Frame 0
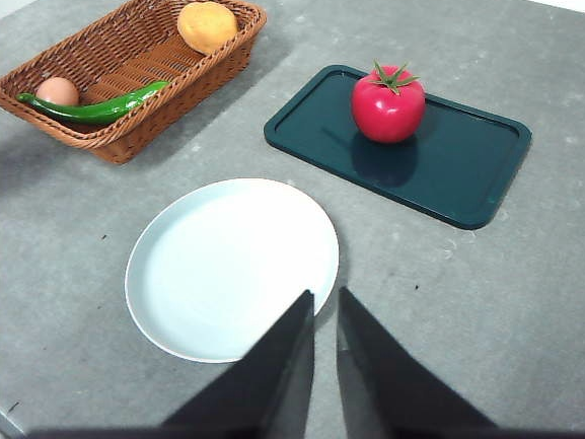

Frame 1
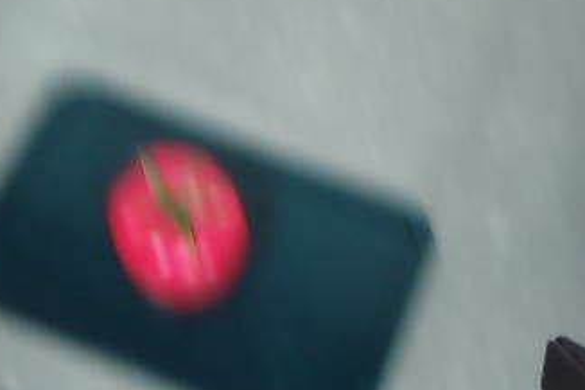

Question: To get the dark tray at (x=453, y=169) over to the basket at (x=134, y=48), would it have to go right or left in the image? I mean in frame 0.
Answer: Left

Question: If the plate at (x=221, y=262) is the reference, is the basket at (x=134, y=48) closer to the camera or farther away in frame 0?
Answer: Farther

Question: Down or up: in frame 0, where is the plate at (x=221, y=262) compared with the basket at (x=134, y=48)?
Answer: Down

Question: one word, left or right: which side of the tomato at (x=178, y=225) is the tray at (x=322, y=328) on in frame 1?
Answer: Right

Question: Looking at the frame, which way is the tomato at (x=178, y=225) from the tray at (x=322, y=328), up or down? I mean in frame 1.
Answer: Up

